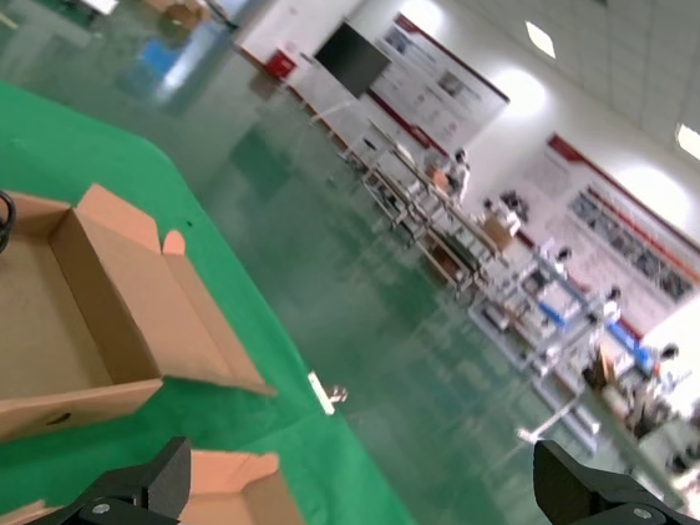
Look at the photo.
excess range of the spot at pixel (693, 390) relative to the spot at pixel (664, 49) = 0.68 m
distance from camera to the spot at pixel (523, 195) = 5.82 m
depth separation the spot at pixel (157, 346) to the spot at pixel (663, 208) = 4.90 m
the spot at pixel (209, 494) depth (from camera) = 0.50 m
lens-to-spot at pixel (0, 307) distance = 0.48 m
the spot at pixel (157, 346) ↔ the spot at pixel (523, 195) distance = 5.82 m
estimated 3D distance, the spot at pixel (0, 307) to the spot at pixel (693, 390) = 6.01 m
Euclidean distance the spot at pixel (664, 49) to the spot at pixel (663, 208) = 1.90 m
